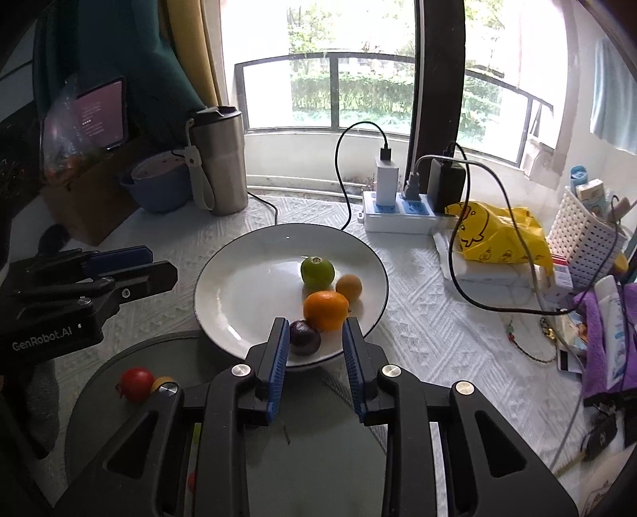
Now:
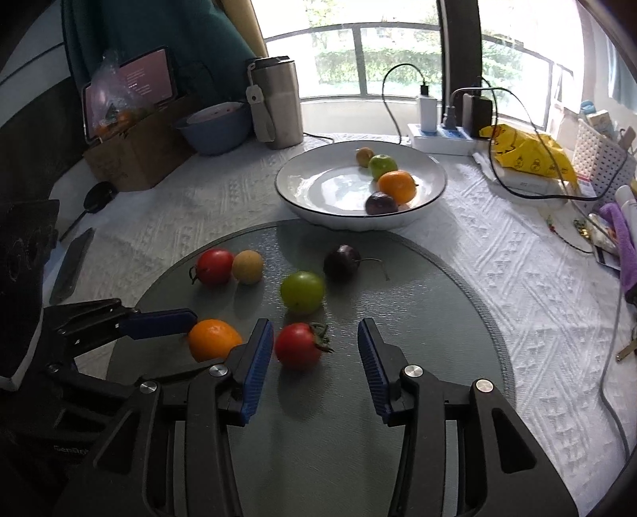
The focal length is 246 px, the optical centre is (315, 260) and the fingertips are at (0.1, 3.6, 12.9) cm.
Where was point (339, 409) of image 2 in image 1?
out of view
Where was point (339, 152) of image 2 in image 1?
[274, 240]
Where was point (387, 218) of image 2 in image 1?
[300, 368]
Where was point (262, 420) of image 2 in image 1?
out of view
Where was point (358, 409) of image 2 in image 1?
out of view
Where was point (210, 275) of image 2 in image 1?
[133, 394]
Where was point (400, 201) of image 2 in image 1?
[327, 330]
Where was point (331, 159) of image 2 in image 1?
[264, 249]
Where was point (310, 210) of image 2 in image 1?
[219, 347]
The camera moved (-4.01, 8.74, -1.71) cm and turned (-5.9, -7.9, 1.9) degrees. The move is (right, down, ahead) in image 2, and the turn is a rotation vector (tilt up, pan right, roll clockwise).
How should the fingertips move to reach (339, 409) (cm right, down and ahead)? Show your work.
Same point in image 1: out of view, so can't triangulate
Depth ≈ 11.9 cm
Right of the camera ≈ 1.4 cm
Down from the camera ≈ 8.4 cm
From the fingertips = (right, down, depth) - fingertips = (1.4, 8.4, 11.9) - (0.1, 3.6, 12.9) = (1.3, 4.8, -1.0) cm
Between the fingers? no
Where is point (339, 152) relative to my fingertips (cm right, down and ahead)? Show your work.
Same point in image 1: (274, 240)
Lens distortion: too large to triangulate
Depth ≈ 29.8 cm
Right of the camera ≈ 3.1 cm
Down from the camera ≈ -14.0 cm
From the fingertips = (right, down, depth) - fingertips = (3.1, -14.0, 29.8) - (0.1, 3.6, 12.9) = (3.0, -17.6, 16.9) cm
Between the fingers? no
